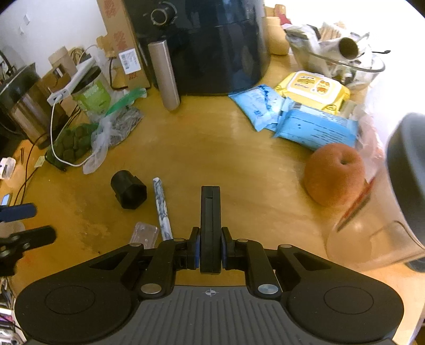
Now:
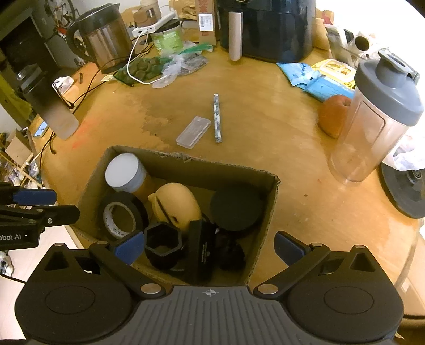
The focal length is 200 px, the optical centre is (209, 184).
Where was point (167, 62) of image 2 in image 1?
[94, 129]
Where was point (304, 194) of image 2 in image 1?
hidden
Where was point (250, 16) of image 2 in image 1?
[178, 40]
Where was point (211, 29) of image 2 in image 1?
[138, 68]
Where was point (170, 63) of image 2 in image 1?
[97, 131]
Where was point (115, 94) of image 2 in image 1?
[50, 185]
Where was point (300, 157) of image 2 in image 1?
hidden
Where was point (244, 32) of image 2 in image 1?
[177, 64]
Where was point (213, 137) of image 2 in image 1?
hidden
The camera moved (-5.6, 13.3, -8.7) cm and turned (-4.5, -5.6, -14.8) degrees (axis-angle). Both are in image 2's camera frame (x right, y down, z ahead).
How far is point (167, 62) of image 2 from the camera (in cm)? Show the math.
In image 1: (94, 129)
Lens distortion: too large to triangulate
Depth by eye ≈ 46.4 cm
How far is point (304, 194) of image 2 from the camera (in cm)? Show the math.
In image 1: hidden, so can't triangulate
Depth by eye ≈ 26.0 cm
